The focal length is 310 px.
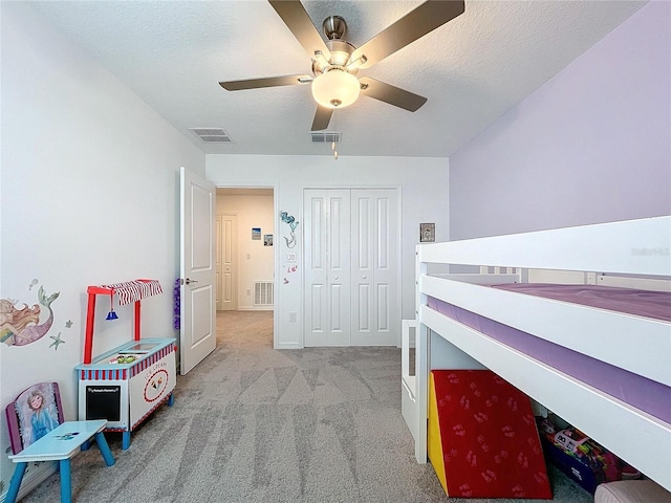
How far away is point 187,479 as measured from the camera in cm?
157

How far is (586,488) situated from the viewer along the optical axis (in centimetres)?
148

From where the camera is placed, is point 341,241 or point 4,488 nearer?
point 4,488

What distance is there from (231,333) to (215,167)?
7.42 feet

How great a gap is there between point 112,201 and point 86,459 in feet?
5.10

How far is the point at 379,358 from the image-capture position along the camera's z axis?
3.35m

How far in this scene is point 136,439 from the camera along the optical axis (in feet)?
6.21

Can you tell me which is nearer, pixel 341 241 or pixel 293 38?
pixel 293 38

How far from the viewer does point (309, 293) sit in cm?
382

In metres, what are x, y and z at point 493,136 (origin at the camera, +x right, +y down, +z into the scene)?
(1.45, -1.05, 2.84)

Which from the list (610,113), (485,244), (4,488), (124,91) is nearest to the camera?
(485,244)

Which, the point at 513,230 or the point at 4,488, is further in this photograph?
the point at 513,230

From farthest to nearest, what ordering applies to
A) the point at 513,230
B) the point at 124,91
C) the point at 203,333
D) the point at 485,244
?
1. the point at 203,333
2. the point at 513,230
3. the point at 124,91
4. the point at 485,244

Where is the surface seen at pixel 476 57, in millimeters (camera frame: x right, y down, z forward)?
(841, -1160, 1844)

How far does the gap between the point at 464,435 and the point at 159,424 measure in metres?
1.90

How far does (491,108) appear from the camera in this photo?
99.7 inches

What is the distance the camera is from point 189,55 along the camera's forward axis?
1823mm

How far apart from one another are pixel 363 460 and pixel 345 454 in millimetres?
111

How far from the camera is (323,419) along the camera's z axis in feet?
6.93

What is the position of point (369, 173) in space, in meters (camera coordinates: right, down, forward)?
(0.42, -0.96, 3.80)

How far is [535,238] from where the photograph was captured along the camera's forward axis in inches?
30.1

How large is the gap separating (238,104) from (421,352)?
2242 millimetres

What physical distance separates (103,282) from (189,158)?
1.73 metres
